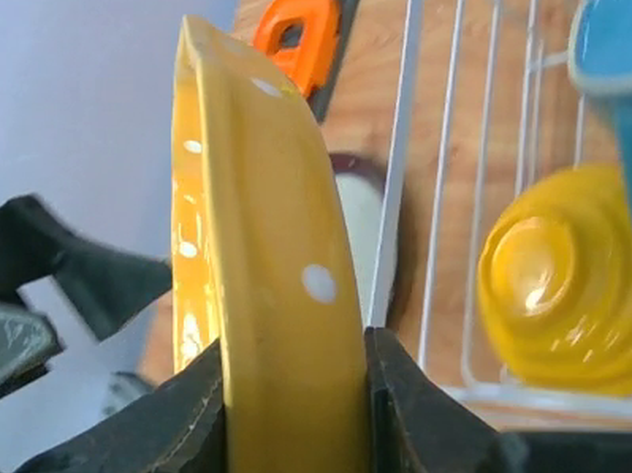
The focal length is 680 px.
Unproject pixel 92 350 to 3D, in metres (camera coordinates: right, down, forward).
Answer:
(-0.269, 0.138, 0.828)

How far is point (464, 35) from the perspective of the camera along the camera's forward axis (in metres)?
0.505

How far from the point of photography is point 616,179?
0.328m

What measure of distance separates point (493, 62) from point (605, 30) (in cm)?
21.8

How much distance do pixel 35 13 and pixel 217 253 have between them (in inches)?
29.04

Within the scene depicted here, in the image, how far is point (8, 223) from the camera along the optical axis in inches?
15.97

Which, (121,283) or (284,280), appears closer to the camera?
(284,280)

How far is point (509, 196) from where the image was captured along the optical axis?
17.16 inches

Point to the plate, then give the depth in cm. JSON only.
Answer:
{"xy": [263, 239], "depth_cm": 10.5}

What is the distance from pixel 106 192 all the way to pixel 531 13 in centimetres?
52.9

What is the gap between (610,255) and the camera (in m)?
0.300

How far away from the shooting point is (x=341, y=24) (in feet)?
2.054

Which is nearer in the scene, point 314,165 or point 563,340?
point 314,165

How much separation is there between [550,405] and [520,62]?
0.747 feet

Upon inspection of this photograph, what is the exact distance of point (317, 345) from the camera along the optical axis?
10.2cm

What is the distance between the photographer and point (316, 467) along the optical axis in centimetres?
9.6

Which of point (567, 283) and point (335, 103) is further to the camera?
point (335, 103)

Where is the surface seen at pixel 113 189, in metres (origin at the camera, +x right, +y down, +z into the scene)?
(-0.236, -0.055, 0.805)
